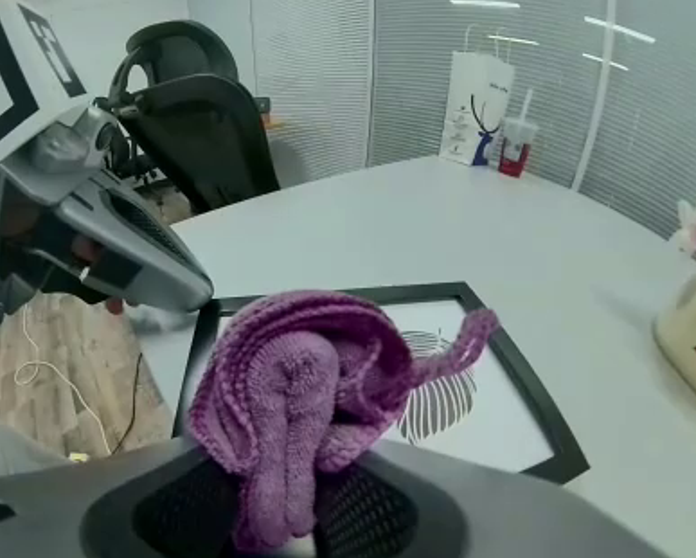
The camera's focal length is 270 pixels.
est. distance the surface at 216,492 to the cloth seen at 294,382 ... 2 inches
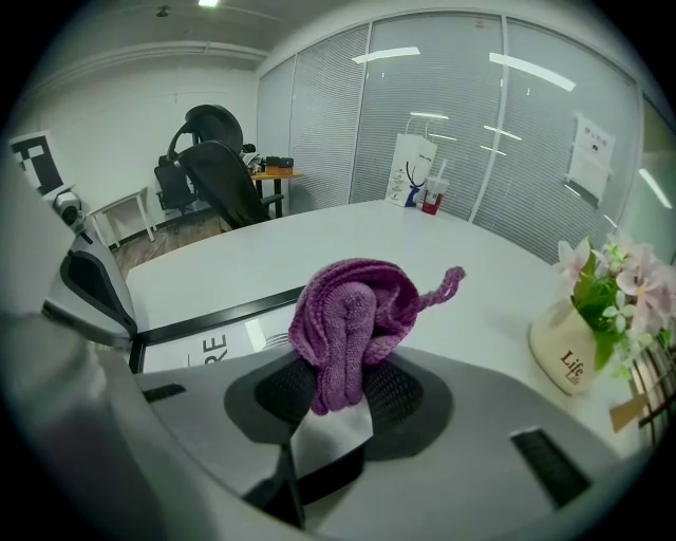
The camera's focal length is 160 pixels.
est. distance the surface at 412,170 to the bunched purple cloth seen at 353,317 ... 26 inches
